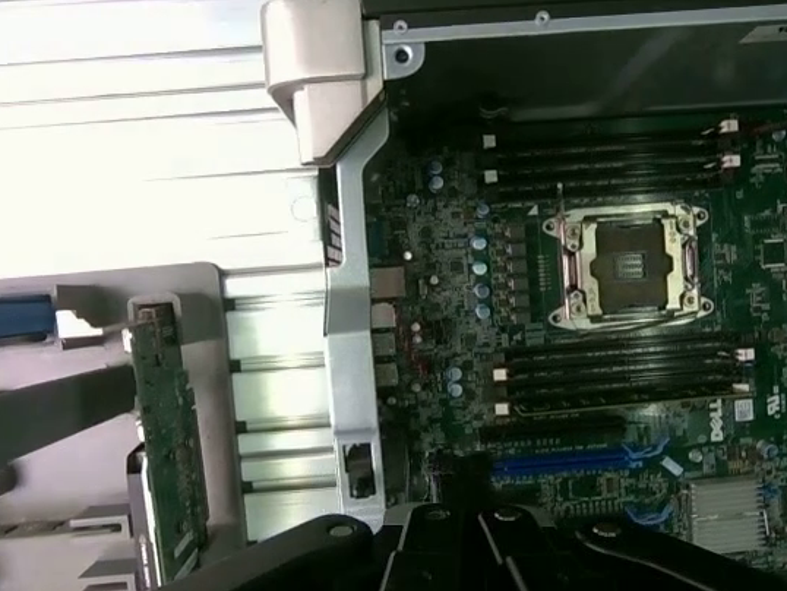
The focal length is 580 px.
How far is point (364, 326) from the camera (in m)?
0.20
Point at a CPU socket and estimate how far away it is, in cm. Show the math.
Pixel: (628, 255)
Edge pixels: (562, 270), (697, 261)
Size in the image = sqrt((697 - 562)^2 + (270 - 261)^2) = 135 px
Real size: about 8.4 cm
Depth = focal length * real size / size in the image = 580 * 8.4 / 135 = 36.1 cm
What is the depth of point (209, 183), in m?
0.37
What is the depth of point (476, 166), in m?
0.35
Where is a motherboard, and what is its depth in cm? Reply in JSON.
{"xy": [612, 309], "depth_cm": 35.1}
